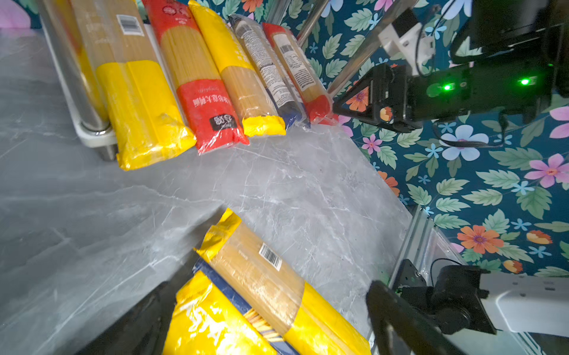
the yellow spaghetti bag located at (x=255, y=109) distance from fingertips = 11.0 in
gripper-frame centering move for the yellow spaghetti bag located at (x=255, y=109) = left: 1.2 in, up: 1.4 in
